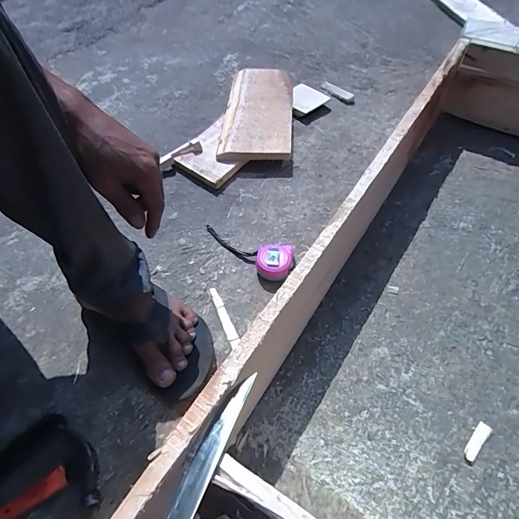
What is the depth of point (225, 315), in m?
0.576
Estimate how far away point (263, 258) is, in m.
0.611
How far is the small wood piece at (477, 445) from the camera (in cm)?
45.7
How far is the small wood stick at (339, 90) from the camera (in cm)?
91.8
